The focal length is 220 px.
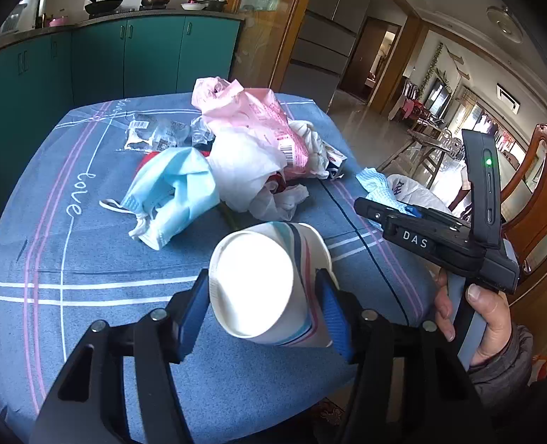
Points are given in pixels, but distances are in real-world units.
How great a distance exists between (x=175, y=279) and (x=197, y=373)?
0.070 metres

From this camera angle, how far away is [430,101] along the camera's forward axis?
3688 millimetres

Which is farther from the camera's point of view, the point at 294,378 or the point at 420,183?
the point at 420,183

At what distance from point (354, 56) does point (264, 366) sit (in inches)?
209.07

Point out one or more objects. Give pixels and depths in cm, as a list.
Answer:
- blue tablecloth (78, 201): 15.1 cm
- table (148, 262): 14.3 cm
- cup (265, 278): 10.4 cm

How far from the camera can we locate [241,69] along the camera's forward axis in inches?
52.30

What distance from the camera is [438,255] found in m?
0.116

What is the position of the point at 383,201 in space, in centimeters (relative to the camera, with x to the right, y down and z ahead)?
(12.6, -2.3, 22.4)

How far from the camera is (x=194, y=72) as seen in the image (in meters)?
1.295

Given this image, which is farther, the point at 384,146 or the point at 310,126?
the point at 384,146

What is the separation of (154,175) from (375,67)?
5.685 meters

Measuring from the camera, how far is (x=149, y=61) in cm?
103.9

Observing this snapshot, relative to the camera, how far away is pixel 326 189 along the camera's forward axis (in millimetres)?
271

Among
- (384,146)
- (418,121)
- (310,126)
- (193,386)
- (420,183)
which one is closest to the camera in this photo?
(193,386)

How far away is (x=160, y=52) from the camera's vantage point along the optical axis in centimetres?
102.4

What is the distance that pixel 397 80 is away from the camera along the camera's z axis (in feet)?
9.725

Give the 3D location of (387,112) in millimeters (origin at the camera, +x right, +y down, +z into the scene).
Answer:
(2329, -2174, 3510)

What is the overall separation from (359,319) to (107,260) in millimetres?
173
